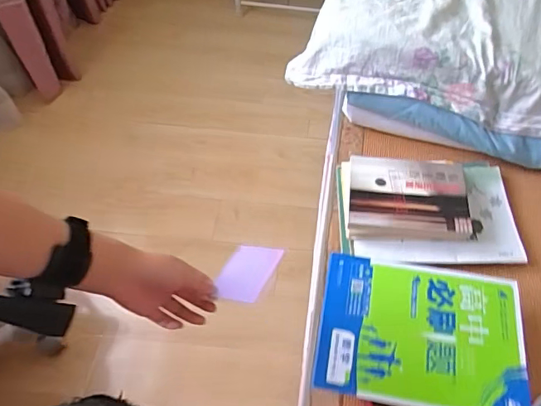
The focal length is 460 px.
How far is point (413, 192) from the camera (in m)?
0.81
